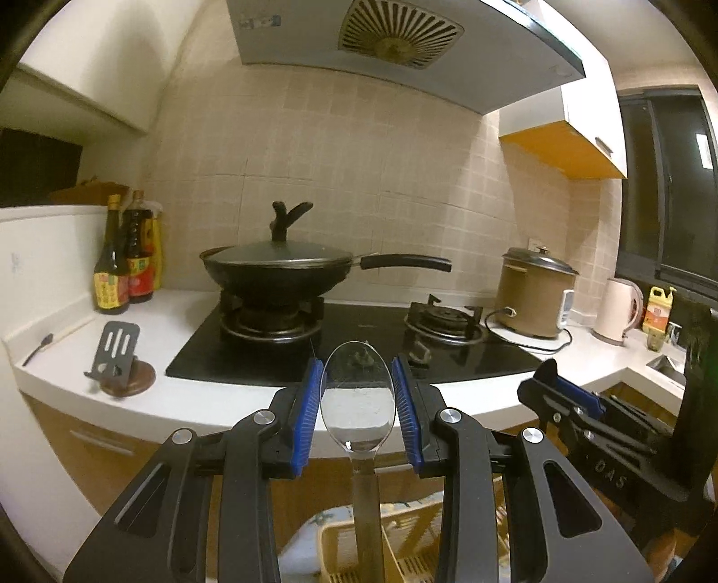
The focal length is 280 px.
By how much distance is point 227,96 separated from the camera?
2.047 feet

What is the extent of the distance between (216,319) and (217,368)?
203mm

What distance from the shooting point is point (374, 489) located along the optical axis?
0.103 m

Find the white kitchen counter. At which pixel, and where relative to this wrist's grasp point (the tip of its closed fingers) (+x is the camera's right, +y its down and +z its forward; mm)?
(180, 404), offset (-220, 97, 141)

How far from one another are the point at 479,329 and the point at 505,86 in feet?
2.511

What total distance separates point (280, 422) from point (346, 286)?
0.793 m

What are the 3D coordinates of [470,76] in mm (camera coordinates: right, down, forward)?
(348, -684, 599)

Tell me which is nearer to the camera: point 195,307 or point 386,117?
point 195,307

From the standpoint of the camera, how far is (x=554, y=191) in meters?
0.982

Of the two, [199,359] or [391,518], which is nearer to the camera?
[391,518]

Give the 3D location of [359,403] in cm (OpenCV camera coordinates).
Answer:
(0.0, 4.7, 11.7)

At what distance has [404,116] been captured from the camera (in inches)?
30.29

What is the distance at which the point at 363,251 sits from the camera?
2.828 ft

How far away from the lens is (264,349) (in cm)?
45.3

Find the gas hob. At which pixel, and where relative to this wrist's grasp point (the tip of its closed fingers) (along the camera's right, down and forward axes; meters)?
(359, 318), offset (0.002, 0.017, 0.556)

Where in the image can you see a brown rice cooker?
[534, 296]

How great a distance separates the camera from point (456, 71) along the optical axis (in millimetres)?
596

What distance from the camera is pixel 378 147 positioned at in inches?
30.81

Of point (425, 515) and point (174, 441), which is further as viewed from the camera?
point (425, 515)

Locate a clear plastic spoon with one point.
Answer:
(358, 395)

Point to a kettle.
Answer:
(619, 310)

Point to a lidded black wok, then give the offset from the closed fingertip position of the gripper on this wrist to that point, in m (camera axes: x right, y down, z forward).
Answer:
(278, 269), offset (-0.124, -0.078, 0.288)

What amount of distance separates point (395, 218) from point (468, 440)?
2.784 ft
